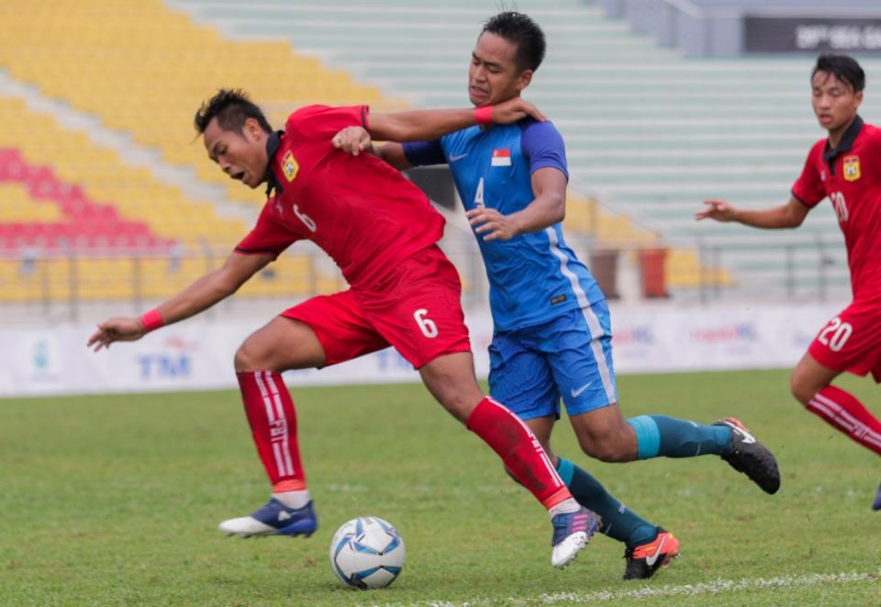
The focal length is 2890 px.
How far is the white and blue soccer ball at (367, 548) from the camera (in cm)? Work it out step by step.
Endpoints: (329, 552), (405, 552)
Actual size: about 29.6 cm
Size in the image = 405 - 329 = 76 px
Distance = focal length * actual size / size in the image = 2890 * 29.6 / 76 = 1125.6 cm
